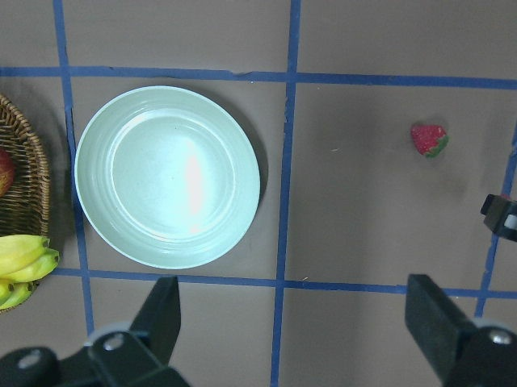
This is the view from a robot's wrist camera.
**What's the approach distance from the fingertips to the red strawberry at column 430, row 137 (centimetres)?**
22.7 centimetres

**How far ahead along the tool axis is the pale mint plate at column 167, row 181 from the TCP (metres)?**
0.257 metres

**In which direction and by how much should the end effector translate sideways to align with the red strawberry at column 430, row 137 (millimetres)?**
right by 144 millimetres

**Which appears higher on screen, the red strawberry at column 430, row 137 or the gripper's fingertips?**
the red strawberry at column 430, row 137

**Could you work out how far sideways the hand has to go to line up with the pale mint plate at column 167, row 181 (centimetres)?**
left by 12.4 centimetres

